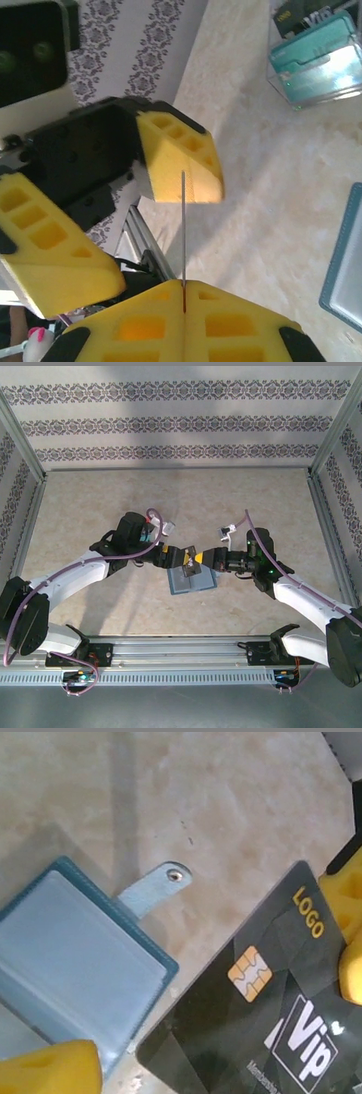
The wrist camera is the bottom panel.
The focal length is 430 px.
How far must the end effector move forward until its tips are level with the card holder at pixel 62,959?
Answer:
12.8 cm
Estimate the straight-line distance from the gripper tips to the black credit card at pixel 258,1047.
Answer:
0.5 cm
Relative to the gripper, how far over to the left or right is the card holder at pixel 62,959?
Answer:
9.8 cm left
